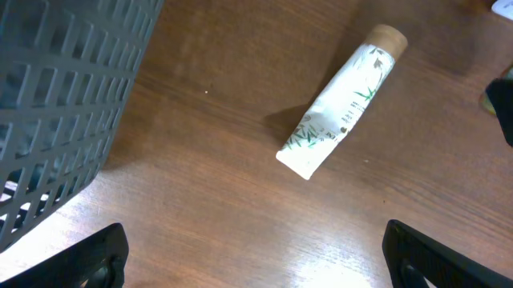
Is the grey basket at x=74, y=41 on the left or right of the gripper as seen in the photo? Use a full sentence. To center on the grey basket at x=74, y=41, the arm must translate left.
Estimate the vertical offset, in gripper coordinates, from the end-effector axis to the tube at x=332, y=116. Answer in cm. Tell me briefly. The gripper should go 4.3 centimeters down.
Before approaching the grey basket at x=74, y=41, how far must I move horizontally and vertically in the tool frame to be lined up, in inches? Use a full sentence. Move the gripper 5.0 inches to the left and 2.3 inches up.
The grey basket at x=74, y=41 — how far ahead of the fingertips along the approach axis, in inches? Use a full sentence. The gripper's remaining advance to be level with the grey basket at x=74, y=41 is 4.7 inches.
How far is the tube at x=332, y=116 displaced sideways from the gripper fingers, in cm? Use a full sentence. The left/right gap between the gripper fingers and the tube at x=332, y=116 measures 9.7 centimeters to the right.
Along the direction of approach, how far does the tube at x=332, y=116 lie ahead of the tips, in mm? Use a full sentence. The forward distance from the fingertips along the gripper's pointing direction to the tube at x=332, y=116 is 247 millimeters.
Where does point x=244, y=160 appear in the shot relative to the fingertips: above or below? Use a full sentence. In the shot, point x=244, y=160 is above the fingertips.
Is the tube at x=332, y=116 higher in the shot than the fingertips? Yes.
